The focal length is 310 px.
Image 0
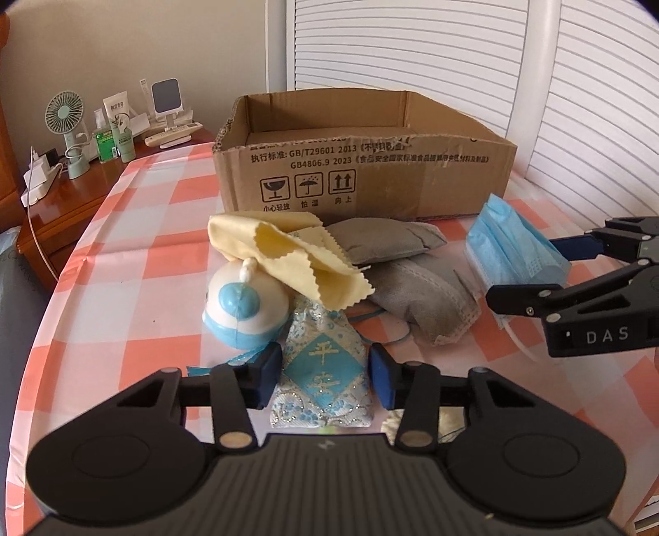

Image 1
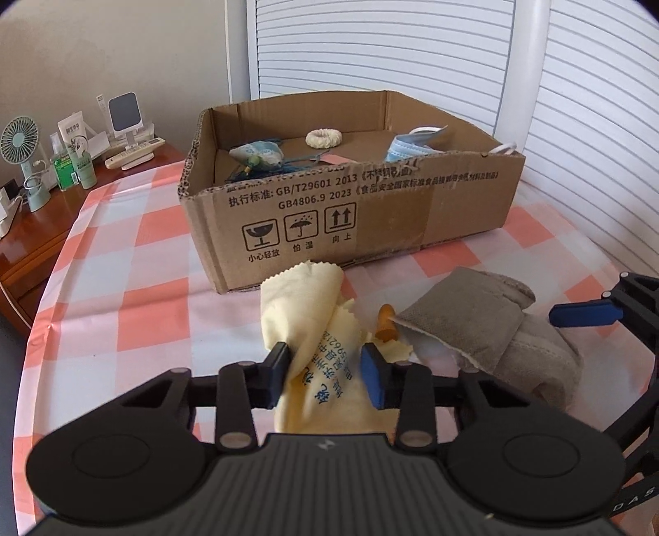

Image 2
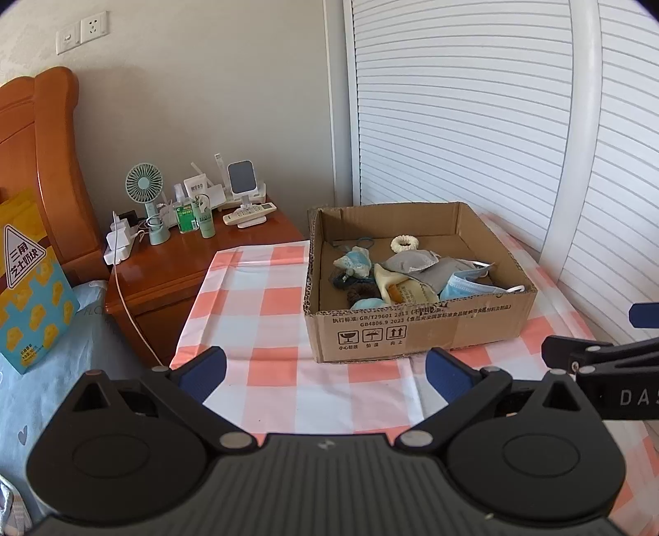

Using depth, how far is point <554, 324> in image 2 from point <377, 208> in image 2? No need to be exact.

13in

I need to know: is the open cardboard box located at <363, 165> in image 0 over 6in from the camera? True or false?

true

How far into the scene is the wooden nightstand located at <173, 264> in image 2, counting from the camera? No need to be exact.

25in

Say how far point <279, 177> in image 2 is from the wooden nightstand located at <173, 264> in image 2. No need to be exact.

20in

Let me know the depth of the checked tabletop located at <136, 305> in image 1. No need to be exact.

8in

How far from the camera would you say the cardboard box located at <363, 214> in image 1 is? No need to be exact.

7in

